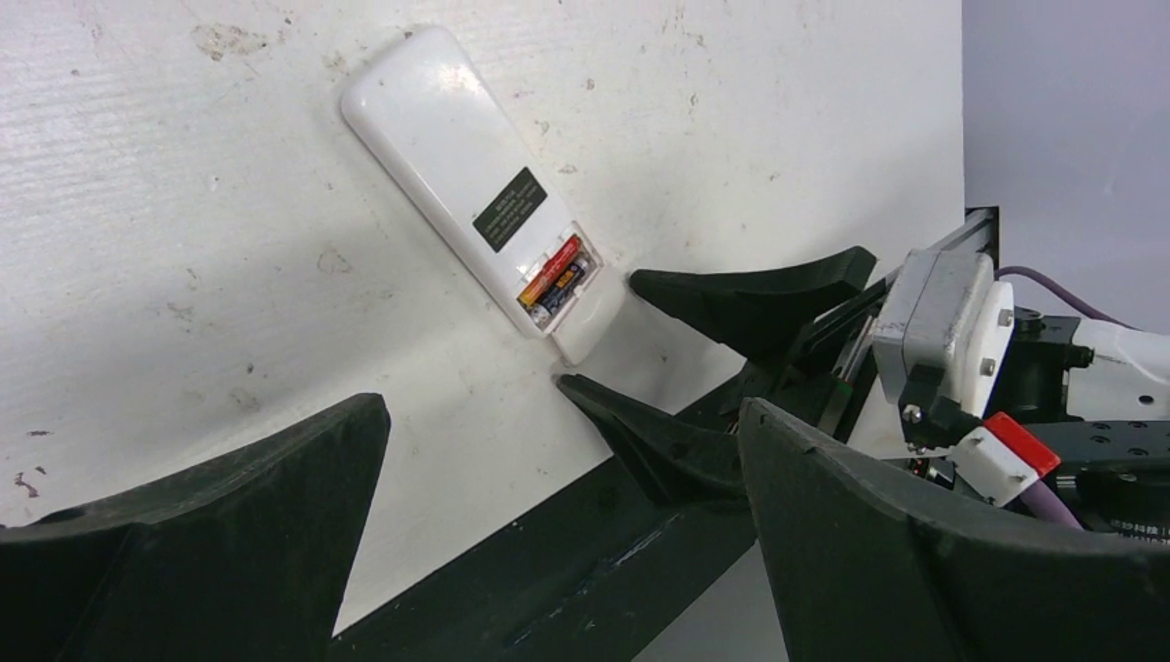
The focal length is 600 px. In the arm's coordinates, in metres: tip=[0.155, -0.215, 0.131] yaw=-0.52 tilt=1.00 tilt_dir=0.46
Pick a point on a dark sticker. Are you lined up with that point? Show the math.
Dark sticker: at (522, 196)
Going straight down, the gripper lands at: (373, 351)
Offset right in the picture ≈ 0.059 m
Offset up in the picture ≈ 0.065 m
Picture right, in the arm's axes = (cos(yaw), sin(yaw)) = (cos(-0.52), sin(-0.52)) = (0.868, -0.497)
Picture up, in the arm's axes = (-sin(yaw), cos(yaw)) = (0.497, 0.868)
Move = offset right × picture right + offset up × picture up = 0.059 × (0.868, -0.497) + 0.065 × (0.497, 0.868) = (0.084, 0.027) m
Target = tip + move = (0.155, -0.215) + (0.084, 0.027) = (0.239, -0.188) m
Distance to move = √(0.084² + 0.027²) = 0.088 m
Lined up (within 0.02 m)? 0.088 ≥ 0.02, so no
